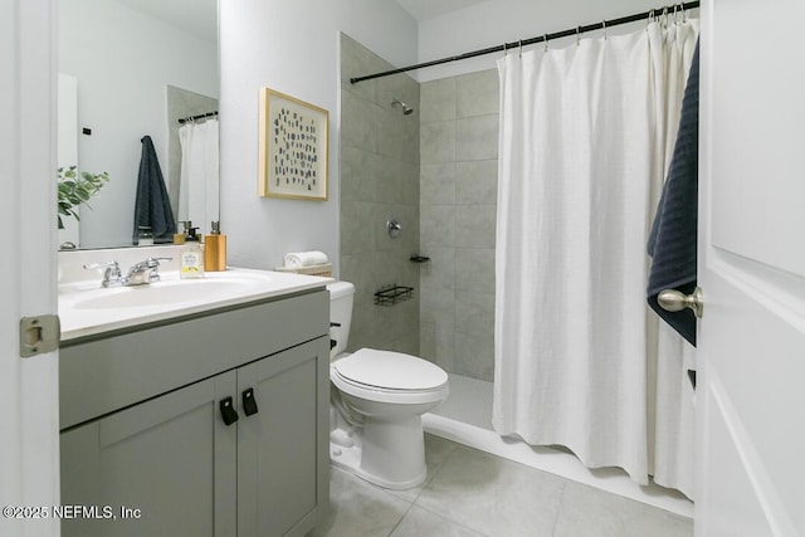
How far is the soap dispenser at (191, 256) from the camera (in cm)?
133.5
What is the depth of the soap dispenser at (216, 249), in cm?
142.0
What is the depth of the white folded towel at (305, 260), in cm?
171.5
